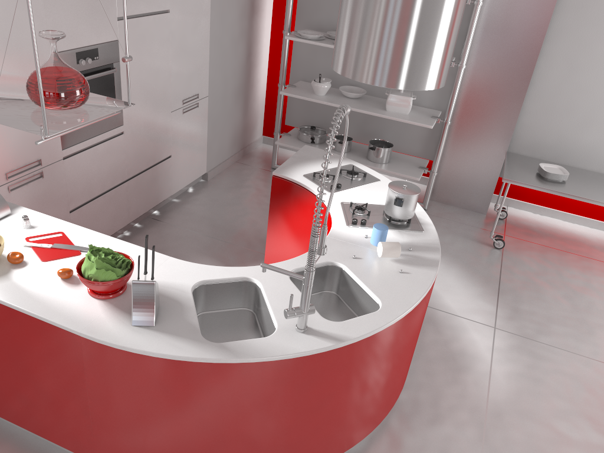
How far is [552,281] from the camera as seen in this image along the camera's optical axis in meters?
4.36

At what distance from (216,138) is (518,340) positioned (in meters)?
3.27

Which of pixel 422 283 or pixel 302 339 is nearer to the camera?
pixel 302 339

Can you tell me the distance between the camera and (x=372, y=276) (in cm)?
255

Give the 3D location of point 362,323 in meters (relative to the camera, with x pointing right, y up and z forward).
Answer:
(0.26, -0.41, 2.23)

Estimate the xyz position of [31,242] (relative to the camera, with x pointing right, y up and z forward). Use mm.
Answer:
(-1275, -74, 2466)

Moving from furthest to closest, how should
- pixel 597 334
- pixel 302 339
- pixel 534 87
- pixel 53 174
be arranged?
pixel 534 87 → pixel 597 334 → pixel 53 174 → pixel 302 339

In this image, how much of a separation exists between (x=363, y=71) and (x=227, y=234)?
2152 mm

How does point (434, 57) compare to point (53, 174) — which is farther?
point (53, 174)

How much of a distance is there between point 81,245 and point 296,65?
11.7 feet

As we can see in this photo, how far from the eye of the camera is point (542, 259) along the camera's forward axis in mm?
4642

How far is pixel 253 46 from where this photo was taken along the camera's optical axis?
540 cm

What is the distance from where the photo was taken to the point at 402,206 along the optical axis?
2969mm

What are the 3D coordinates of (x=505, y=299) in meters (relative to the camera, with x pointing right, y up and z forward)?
(1.57, -0.56, 4.05)

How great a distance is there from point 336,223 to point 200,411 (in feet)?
4.27

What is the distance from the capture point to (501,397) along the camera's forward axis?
3156 millimetres

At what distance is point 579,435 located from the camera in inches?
117

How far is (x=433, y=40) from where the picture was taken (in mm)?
2574

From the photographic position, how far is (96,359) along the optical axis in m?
2.04

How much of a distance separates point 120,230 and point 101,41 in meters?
1.50

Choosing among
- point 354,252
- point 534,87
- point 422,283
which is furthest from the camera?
point 534,87

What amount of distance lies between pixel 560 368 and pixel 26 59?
3.74m

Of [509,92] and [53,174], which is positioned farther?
[509,92]
